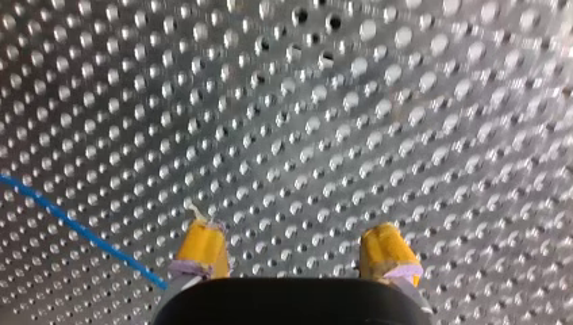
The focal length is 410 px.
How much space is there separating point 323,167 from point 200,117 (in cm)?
9.0

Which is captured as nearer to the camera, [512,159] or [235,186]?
[512,159]

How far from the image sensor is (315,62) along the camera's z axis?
246mm

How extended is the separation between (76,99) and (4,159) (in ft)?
0.311

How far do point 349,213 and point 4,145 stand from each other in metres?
0.276

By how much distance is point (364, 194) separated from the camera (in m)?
0.271

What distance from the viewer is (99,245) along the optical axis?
0.341m

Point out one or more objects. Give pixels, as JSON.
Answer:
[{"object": "thin blue cable", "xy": [83, 230]}]

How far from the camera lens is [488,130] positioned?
0.239 meters

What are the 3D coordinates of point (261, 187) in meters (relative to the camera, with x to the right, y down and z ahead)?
(-0.019, 0.010, 0.287)

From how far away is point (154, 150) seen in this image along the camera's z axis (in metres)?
0.295

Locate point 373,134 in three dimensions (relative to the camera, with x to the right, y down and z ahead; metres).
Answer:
(0.053, -0.024, 0.254)

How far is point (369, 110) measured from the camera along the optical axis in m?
0.250

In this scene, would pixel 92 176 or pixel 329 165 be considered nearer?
pixel 329 165

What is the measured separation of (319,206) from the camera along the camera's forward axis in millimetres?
282

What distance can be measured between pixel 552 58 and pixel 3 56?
355 millimetres

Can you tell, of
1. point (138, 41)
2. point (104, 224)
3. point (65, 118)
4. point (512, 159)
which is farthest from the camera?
point (104, 224)

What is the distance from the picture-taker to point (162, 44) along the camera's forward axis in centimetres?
26.3
